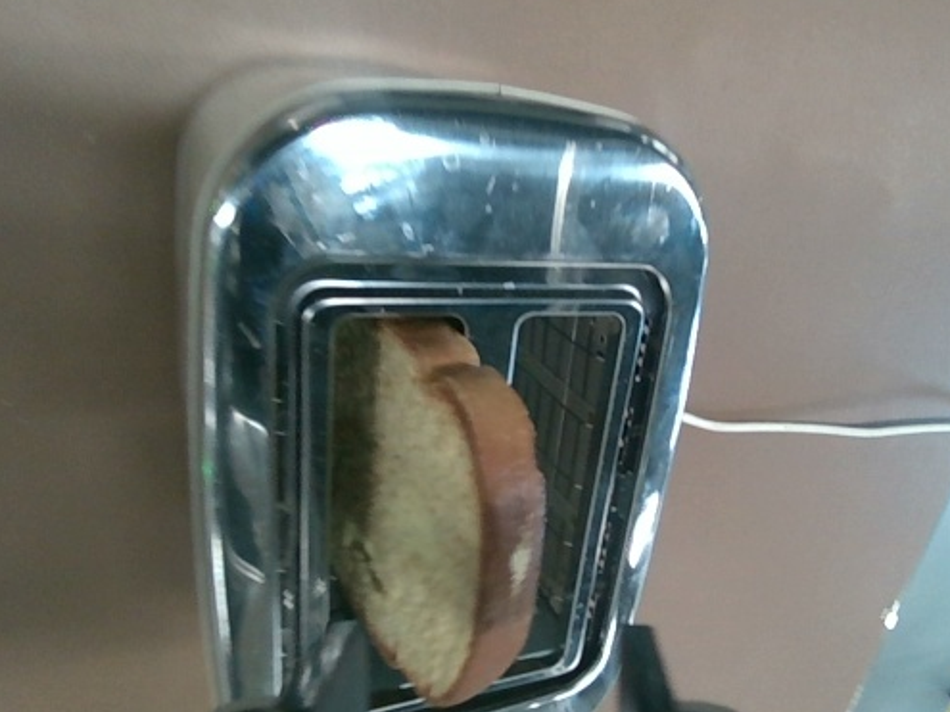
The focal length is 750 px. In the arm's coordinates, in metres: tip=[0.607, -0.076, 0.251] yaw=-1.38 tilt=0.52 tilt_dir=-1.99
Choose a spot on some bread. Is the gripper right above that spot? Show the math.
Bread: pixel (436, 476)
Spot straight below the gripper: (452, 586)
Error right in the picture ≈ 0.003 m
Error up in the picture ≈ 0.025 m
Picture right, in the arm's axes = (cos(yaw), sin(yaw)) = (cos(-1.38), sin(-1.38)) = (0.190, -0.982)
Picture up, in the arm's axes = (-sin(yaw), cos(yaw)) = (0.982, 0.190)
Move = error right × picture right + error up × picture up = 0.003 × (0.190, -0.982) + 0.025 × (0.982, 0.190) = (0.025, 0.002) m
New position = tip + move = (0.607, -0.076) + (0.025, 0.002) = (0.632, -0.074) m
Distance to move = √(0.025² + 0.002²) = 0.025 m
Lined up (within 0.02 m)? 0.025 ≥ 0.02, so no
